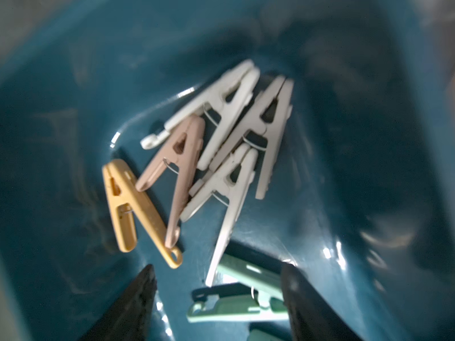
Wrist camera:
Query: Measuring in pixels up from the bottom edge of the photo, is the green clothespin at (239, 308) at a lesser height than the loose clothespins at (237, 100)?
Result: yes
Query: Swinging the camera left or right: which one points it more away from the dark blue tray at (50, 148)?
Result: right
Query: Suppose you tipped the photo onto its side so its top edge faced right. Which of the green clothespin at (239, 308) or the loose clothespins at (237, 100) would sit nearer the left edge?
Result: the green clothespin
